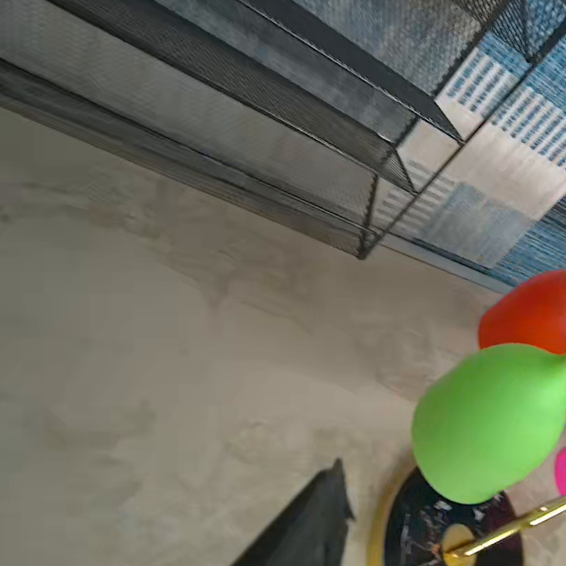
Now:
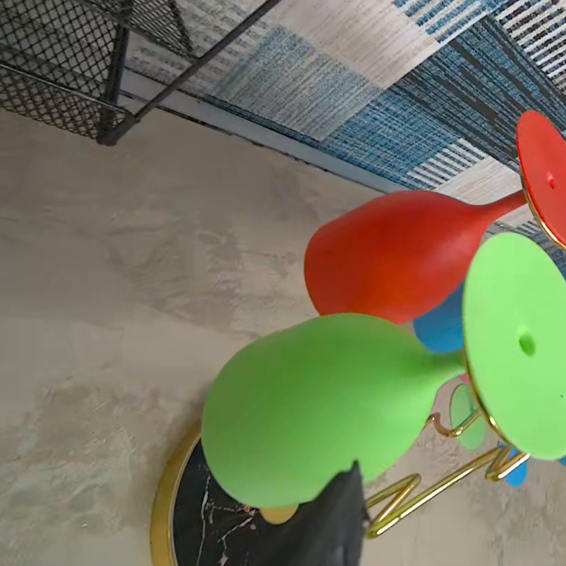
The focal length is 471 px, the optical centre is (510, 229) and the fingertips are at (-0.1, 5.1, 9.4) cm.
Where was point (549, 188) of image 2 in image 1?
out of view
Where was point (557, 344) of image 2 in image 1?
out of view
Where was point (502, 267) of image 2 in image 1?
out of view
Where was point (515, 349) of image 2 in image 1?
out of view
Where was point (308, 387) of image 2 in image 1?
[479, 384]
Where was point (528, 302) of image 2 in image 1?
out of view
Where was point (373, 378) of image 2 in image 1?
[522, 375]
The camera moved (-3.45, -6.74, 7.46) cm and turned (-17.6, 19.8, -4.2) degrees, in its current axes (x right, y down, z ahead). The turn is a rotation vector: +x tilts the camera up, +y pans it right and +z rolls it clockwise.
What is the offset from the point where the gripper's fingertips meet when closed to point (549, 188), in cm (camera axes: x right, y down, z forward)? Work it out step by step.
Same point in image 1: out of view, so can't triangulate
Estimated depth ≈ 24.1 cm
Right of the camera = (x - centre x) × depth / focal length = (549 - 510) × 24.1 / 471 = 2.0 cm
Down from the camera = (y - centre y) × depth / focal length = (188 - 229) × 24.1 / 471 = -2.1 cm
Offset = (right, down, depth) - fingertips = (2.0, -2.1, 24.1) - (-0.1, 5.1, 9.4) = (2.1, -7.2, 14.7) cm
Between the fingers? no
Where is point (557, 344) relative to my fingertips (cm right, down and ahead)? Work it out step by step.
Same point in image 1: out of view, so can't triangulate
Estimated depth ≈ 18.3 cm
Right of the camera ≈ 1.9 cm
Down from the camera ≈ 4.2 cm
Offset = (right, down, depth) - fingertips = (1.9, 4.2, 18.3) - (-0.1, 5.1, 9.4) = (2.0, -0.9, 8.9) cm
Between the fingers? no
